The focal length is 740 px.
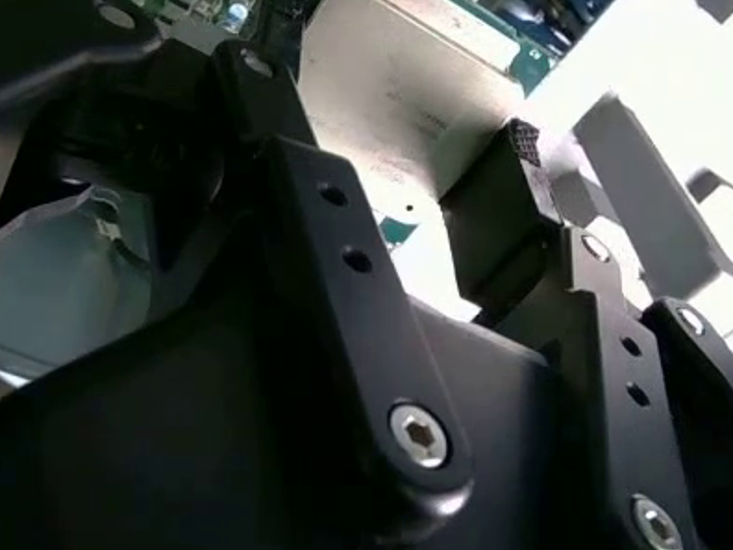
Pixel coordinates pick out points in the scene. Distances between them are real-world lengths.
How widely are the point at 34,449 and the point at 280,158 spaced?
46 millimetres

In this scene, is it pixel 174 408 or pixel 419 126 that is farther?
pixel 419 126

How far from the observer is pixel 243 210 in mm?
96

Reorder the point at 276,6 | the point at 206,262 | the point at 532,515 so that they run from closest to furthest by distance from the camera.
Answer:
1. the point at 532,515
2. the point at 206,262
3. the point at 276,6

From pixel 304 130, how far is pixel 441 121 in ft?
0.180

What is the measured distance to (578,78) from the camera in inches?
7.57

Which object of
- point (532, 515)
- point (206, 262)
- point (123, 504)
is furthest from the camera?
point (206, 262)

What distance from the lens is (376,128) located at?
5.90 inches

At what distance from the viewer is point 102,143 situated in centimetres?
10.6

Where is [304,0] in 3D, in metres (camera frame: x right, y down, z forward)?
(-0.012, -0.055, 0.145)

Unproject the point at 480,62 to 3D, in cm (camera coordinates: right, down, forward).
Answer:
(2.3, -4.4, 14.9)

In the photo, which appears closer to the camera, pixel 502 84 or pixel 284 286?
pixel 284 286

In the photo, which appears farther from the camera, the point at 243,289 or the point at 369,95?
the point at 369,95

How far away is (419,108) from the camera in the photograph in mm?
150

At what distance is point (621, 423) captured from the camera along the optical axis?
8.9 cm

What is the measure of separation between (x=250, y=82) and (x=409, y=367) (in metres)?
0.053

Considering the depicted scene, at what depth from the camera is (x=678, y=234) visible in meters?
0.313

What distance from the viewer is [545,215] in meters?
0.133

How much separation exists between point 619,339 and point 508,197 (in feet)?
0.153

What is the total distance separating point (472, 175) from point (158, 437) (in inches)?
4.15

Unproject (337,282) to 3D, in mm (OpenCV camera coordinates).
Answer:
(-3, 1, 79)

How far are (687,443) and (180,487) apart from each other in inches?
3.39

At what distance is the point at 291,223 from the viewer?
0.276ft
